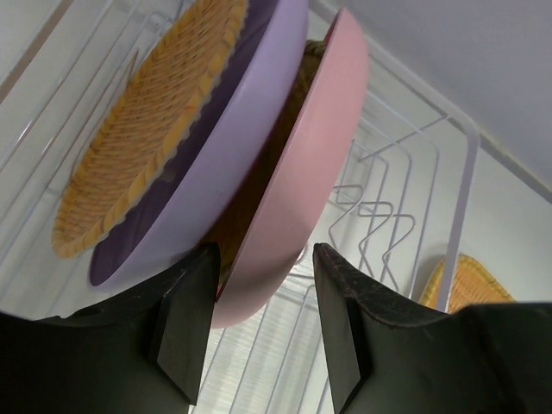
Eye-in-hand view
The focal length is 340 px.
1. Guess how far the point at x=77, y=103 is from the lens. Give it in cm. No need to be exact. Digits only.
26
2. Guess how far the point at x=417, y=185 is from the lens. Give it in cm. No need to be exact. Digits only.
41
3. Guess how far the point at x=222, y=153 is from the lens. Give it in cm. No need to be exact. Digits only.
11
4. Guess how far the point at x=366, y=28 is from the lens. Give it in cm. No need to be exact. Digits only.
42
